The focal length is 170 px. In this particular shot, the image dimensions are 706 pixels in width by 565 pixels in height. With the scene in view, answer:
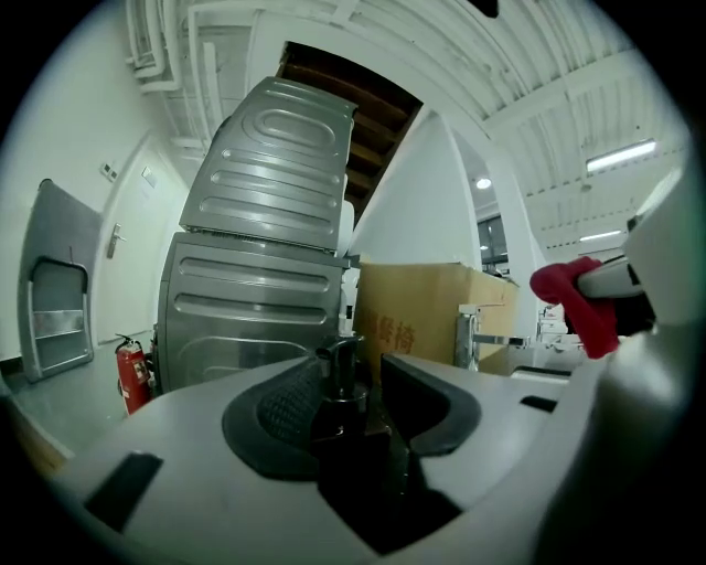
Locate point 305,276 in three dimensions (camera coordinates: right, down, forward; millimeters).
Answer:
(-126, -3, 456)

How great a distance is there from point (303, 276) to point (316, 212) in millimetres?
201

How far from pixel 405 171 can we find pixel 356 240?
104.2 cm

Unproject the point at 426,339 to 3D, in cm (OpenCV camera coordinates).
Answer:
(20.9, 17.0, 41.6)

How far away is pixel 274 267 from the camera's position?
0.420m

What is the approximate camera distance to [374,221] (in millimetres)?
1838

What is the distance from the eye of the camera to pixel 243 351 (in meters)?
0.364

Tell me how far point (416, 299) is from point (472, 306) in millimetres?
176

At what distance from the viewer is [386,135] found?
1.289 metres

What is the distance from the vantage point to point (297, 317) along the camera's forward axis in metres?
0.436

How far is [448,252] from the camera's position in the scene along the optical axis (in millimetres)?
996

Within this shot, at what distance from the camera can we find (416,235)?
1263 mm

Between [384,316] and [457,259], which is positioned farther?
[457,259]

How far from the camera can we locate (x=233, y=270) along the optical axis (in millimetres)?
375

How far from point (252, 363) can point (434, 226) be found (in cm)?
129.5

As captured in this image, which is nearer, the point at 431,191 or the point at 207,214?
the point at 207,214

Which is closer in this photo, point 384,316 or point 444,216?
point 384,316
